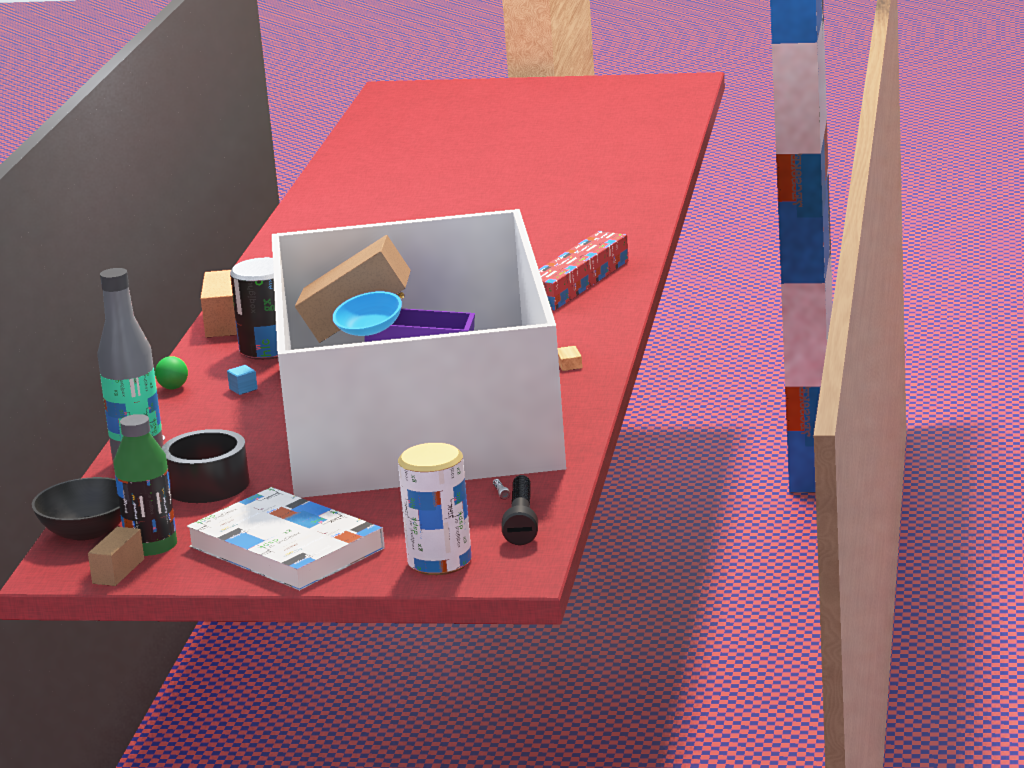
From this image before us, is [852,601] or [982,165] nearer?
[852,601]

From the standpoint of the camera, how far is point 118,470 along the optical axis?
2.878 metres

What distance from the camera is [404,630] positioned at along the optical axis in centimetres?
408.9

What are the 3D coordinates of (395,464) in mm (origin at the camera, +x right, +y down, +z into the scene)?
(-127, 88, 3011)

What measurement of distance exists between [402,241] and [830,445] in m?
0.863

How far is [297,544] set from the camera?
2847mm

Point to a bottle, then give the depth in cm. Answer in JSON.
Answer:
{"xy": [144, 486], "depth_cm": 287.6}

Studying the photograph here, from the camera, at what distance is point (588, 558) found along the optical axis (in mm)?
4268

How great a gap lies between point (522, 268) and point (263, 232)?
2.258ft

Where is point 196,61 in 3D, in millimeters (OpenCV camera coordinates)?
(-478, -488, 4177)

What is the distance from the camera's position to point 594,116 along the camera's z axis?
4257 mm

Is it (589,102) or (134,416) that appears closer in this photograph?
(134,416)

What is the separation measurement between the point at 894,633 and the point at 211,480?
1323mm

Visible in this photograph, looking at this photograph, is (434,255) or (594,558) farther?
(594,558)

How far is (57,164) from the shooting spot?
11.667ft

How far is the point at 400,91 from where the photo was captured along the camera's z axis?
446.4 cm

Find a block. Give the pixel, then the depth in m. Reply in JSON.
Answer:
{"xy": [242, 379], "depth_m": 3.299}

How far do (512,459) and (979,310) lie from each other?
227.6 cm

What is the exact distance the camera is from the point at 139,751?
381.1 centimetres
